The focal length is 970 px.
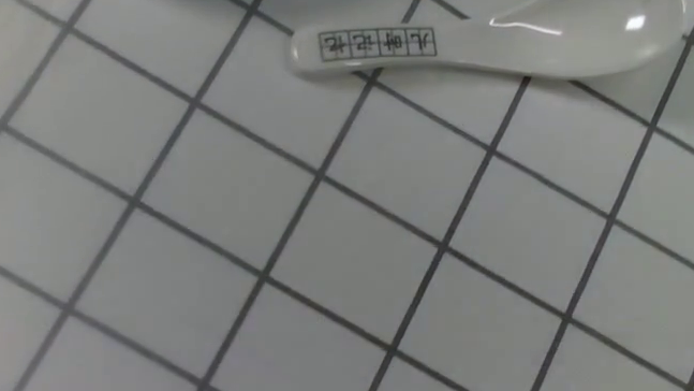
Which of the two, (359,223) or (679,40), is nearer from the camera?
(359,223)

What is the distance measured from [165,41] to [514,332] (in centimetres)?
15.2

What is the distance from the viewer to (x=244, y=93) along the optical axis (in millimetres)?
328

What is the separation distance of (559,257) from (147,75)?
153 millimetres

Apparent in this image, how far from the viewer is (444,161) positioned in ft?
1.111

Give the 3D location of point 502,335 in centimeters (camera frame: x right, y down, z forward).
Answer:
(5.2, 4.7, 32.6)

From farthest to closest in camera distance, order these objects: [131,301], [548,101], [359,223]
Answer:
[548,101] → [359,223] → [131,301]

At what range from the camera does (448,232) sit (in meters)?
0.332

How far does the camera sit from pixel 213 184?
1.038 feet

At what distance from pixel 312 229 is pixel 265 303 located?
0.030m

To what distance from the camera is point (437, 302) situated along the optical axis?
32.4 centimetres

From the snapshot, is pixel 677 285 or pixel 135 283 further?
pixel 677 285

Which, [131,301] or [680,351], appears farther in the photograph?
[680,351]

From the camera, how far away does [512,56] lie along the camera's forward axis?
0.348 metres

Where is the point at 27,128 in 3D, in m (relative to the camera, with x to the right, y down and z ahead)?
(-0.102, -0.021, 0.307)

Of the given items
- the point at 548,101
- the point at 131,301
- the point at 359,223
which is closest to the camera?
the point at 131,301

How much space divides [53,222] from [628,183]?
0.654 feet

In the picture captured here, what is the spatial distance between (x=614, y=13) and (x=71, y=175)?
0.193m

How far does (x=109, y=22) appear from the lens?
1.061 feet

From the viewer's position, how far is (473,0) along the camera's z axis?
1.179 feet

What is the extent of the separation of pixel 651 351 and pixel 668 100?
9.4cm

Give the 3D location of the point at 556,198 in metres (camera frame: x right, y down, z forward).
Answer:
(0.073, 0.001, 0.345)

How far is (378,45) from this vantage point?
13.14 inches
